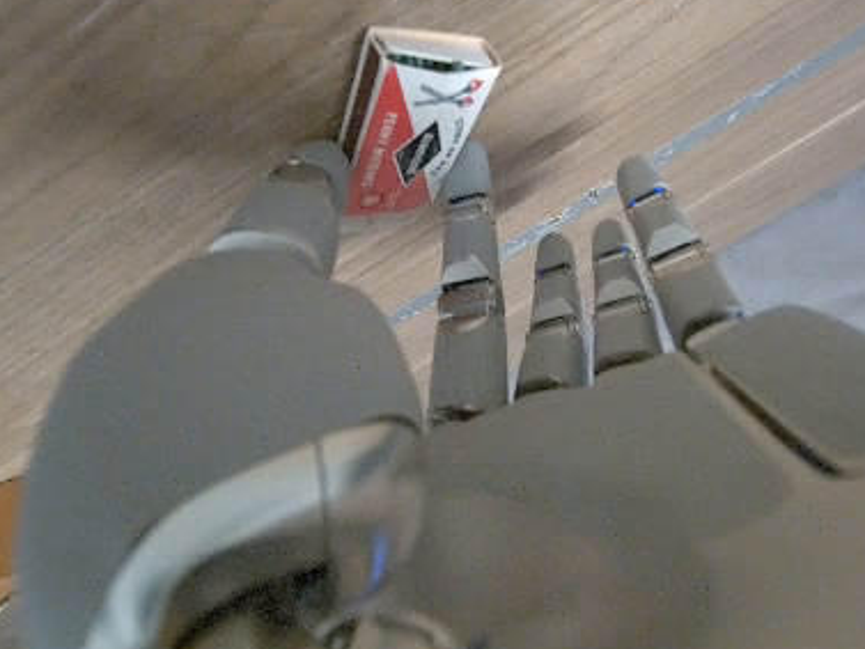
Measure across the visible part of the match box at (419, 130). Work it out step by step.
Actual size ≈ 3.5 cm
Endpoints: (345, 112), (463, 141)
Size in pixels = √((463 − 345)² + (141 − 112)²) = 122 px
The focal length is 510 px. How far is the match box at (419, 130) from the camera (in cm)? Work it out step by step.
Depth = focal length × actual size ÷ size in pixels = 510 × 3.5 ÷ 122 = 14.6 cm
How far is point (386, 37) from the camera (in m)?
0.125
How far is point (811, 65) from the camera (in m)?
0.250
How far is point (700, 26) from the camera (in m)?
0.186
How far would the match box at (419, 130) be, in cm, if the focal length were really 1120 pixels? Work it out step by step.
Depth = focal length × actual size ÷ size in pixels = 1120 × 3.5 ÷ 122 = 32.1 cm
